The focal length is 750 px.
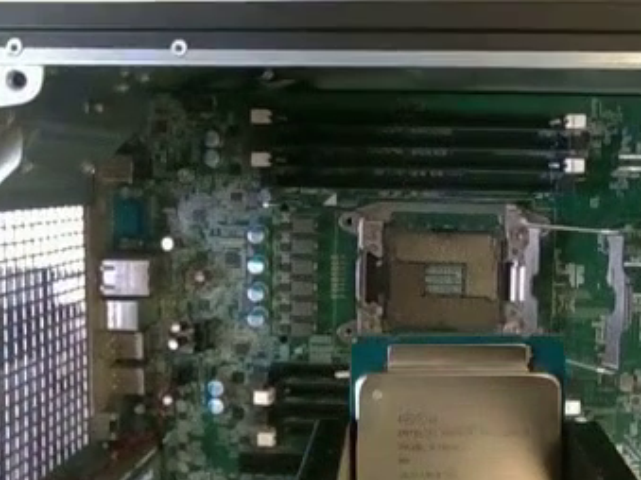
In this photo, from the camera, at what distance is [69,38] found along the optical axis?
0.23m

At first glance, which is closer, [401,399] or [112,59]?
[401,399]

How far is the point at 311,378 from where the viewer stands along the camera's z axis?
37.4 centimetres

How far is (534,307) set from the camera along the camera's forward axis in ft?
1.14

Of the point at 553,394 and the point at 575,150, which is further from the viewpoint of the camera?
the point at 575,150

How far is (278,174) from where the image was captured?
1.209 feet

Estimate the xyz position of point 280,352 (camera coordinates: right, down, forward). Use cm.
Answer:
(-1.9, 5.7, 38.0)

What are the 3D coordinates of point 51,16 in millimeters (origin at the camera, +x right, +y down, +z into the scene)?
(-78, -66, 226)

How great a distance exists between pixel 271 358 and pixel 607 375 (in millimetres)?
168

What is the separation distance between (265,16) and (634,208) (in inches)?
8.65

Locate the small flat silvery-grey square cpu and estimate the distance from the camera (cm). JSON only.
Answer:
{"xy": [456, 465], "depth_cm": 13.4}

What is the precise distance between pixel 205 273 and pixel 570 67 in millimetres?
222

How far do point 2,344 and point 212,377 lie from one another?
134mm

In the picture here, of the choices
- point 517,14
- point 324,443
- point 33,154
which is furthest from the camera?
point 33,154

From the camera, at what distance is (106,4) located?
0.731ft

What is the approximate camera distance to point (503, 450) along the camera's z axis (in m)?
0.13

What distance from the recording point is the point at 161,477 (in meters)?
0.40

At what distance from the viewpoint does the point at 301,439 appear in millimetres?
378
